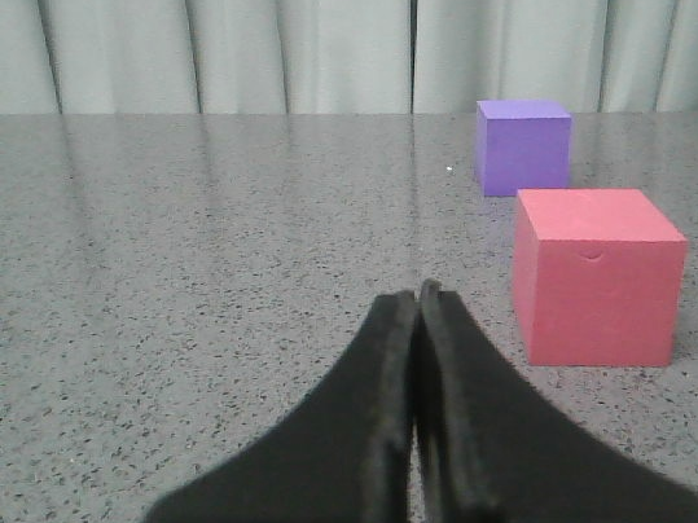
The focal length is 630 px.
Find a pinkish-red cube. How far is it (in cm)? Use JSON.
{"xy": [600, 255], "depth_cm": 25.7}
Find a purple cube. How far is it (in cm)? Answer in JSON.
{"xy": [522, 150], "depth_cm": 45.5}
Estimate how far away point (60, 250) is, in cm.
38.7
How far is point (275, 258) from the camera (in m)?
0.373
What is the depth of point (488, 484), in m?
0.062
